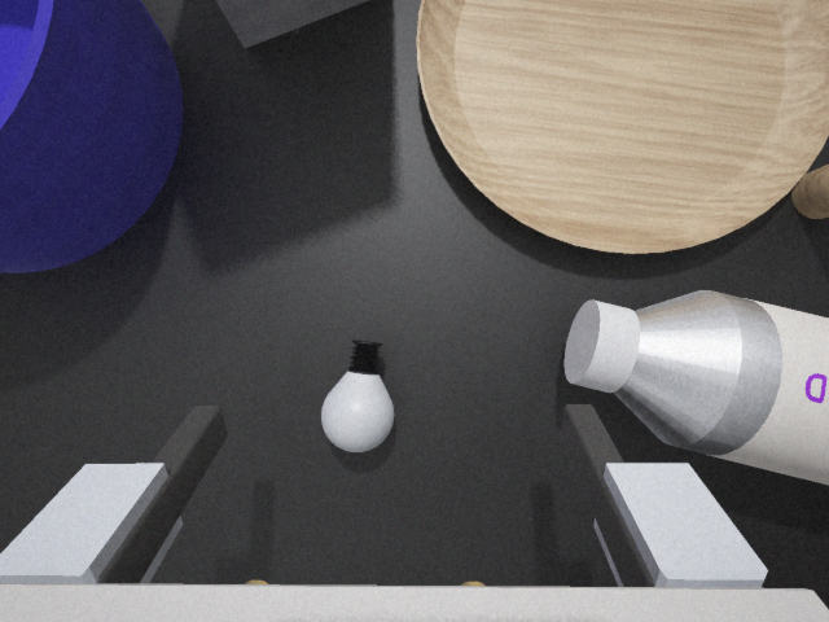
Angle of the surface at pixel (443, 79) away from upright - 59°
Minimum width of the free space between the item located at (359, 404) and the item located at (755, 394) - 2.5 inches
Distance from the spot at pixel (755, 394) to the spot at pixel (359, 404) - 4.8 inches
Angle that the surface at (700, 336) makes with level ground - 38°
